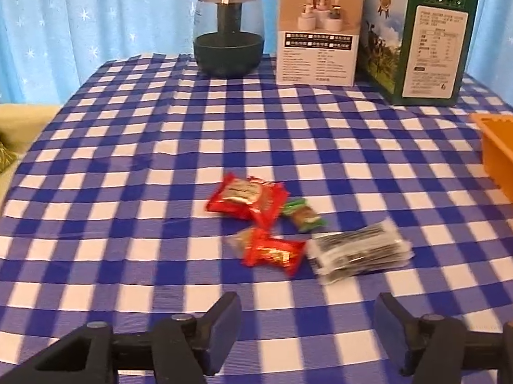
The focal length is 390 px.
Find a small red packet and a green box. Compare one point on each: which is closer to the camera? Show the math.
Small red packet: pixel (255, 199), depth ≈ 35.2 cm
Green box: pixel (417, 30), depth ≈ 51.9 cm
Compare the depths: 35.2 < 51.9
Closer: small red packet
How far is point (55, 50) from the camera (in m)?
0.925
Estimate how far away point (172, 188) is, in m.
0.393
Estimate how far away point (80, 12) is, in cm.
82.7
